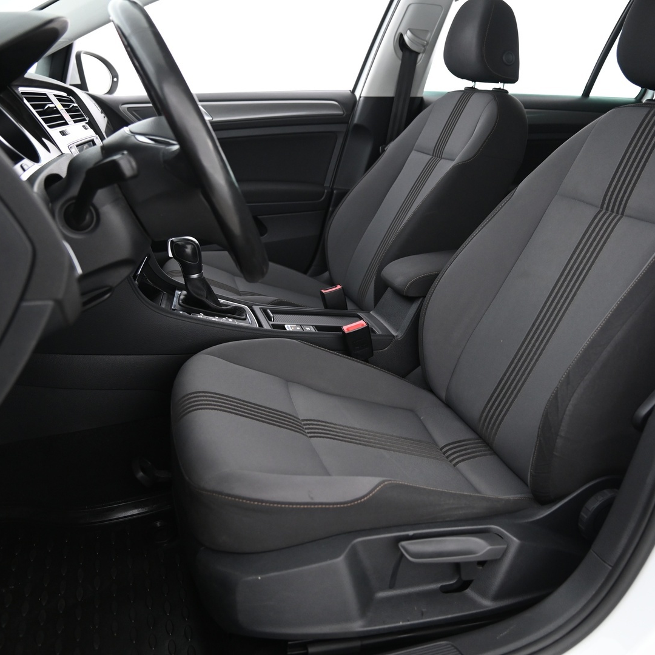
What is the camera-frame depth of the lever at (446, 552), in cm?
88.1
